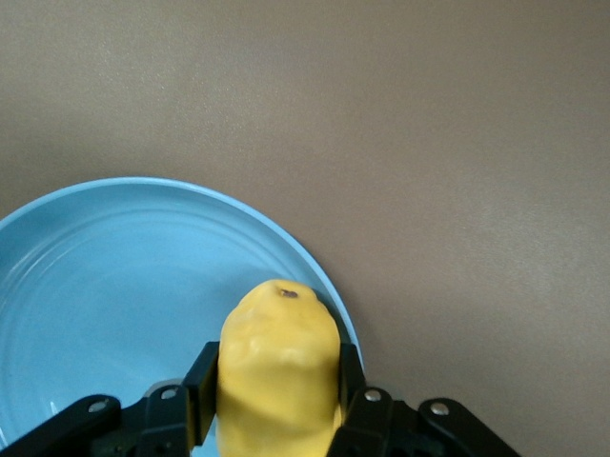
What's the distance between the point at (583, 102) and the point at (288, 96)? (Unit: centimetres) Approx. 15 centimetres
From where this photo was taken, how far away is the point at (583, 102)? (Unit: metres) Approx. 0.18 metres
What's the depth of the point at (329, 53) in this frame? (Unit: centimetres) Approx. 18 centimetres
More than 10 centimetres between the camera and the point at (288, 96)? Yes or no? Yes
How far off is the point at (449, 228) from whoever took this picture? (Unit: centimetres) Approx. 18 centimetres
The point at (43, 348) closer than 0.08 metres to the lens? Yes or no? No
